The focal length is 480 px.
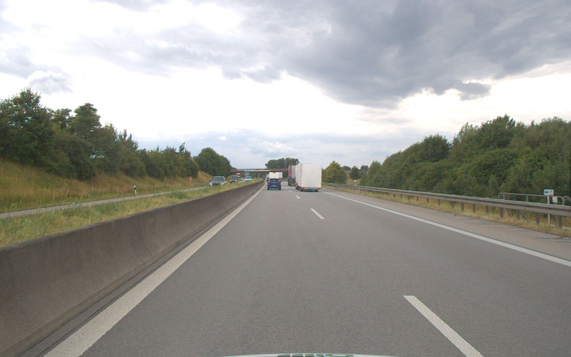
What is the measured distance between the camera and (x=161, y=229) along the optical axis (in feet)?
32.4

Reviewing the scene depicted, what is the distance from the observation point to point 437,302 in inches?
232

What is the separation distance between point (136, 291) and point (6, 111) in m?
42.9

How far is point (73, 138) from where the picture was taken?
52.9m

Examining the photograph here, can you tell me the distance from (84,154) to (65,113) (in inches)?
442

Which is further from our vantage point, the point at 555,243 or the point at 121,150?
the point at 121,150

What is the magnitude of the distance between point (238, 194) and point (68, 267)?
23.8m

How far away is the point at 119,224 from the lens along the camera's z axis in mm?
7369

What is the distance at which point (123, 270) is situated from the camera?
691 cm

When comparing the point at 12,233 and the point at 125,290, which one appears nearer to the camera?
the point at 12,233

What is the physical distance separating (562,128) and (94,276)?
59.2 metres

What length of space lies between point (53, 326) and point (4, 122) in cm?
4216

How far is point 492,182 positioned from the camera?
5464cm

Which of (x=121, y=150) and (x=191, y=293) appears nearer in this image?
(x=191, y=293)

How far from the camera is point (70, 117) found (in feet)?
200

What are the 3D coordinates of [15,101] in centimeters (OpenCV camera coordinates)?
(-2548, -652, 4447)

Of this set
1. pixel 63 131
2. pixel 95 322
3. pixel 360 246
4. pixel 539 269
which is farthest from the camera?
pixel 63 131

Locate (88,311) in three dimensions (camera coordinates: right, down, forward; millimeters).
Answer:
(-2283, 1459, 5431)

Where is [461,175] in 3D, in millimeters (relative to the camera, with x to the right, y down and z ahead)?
(24628, 0, 69227)

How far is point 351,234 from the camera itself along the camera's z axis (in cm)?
1302

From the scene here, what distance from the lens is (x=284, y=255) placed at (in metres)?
9.42

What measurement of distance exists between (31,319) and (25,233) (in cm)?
177

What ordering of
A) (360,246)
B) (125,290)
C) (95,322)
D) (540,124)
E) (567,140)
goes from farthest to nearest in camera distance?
1. (540,124)
2. (567,140)
3. (360,246)
4. (125,290)
5. (95,322)
